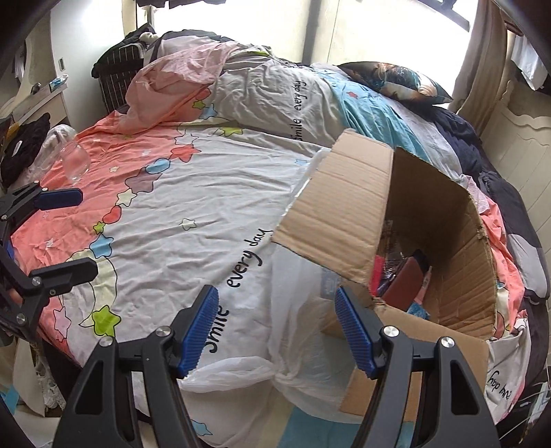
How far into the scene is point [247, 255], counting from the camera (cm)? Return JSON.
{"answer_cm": 30.6}

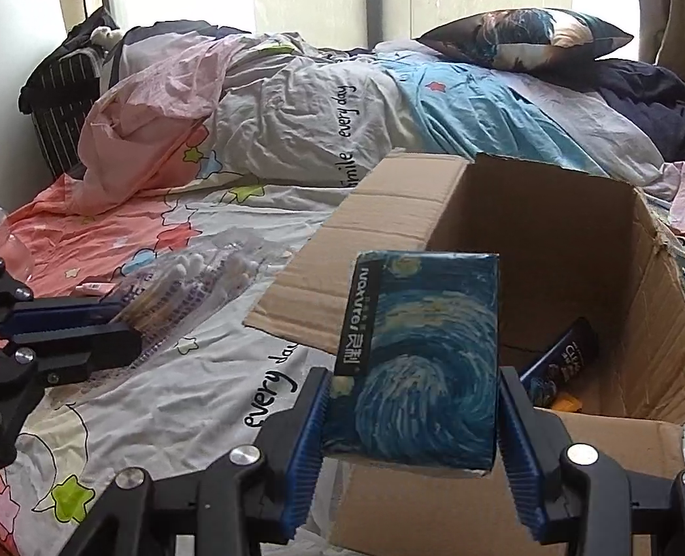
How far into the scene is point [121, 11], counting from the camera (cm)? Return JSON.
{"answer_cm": 122.0}

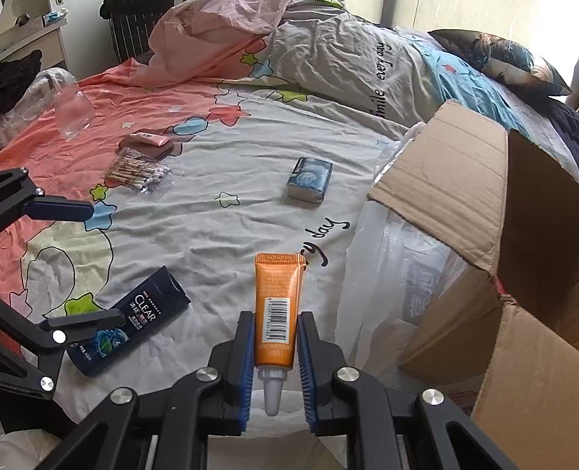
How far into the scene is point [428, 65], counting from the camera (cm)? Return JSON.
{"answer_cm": 46.4}

